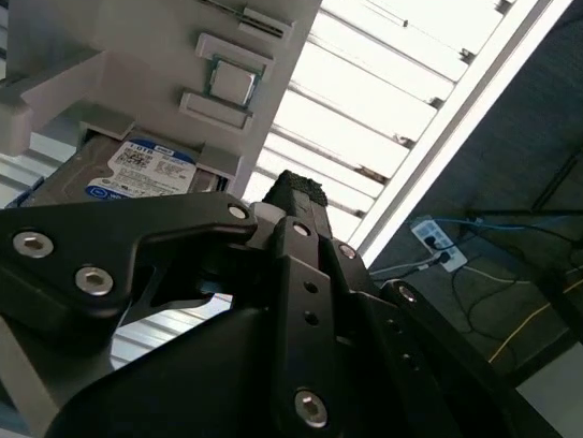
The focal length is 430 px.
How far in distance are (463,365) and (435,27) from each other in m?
0.30

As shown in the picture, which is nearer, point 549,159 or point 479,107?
point 479,107

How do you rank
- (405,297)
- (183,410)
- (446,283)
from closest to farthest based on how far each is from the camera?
(183,410) → (405,297) → (446,283)

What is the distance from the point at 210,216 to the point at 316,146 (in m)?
0.28

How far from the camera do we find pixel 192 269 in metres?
0.11

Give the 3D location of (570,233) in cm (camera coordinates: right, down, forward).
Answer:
(90.1, 4.7, 141.0)

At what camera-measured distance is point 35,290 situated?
0.215 ft

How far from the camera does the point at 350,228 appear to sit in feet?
1.39

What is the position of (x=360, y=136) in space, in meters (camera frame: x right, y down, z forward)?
(0.059, -0.071, 0.373)

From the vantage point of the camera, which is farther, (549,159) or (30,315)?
(549,159)

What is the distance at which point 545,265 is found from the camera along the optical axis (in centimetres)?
147.1

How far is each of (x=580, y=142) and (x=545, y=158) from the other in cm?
9.5

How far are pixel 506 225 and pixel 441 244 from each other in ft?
0.68

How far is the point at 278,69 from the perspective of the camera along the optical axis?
333 mm

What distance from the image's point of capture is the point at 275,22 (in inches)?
11.65

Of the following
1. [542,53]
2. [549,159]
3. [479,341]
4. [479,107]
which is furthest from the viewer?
[479,341]

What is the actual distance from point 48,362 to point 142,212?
39 millimetres

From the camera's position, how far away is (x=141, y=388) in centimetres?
6.3

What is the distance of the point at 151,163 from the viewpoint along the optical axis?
31.8 centimetres

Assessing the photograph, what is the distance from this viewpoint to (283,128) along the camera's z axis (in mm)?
367

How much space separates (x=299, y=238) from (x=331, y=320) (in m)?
0.04

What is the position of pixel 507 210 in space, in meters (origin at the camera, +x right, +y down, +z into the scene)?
(0.642, -0.024, 1.295)
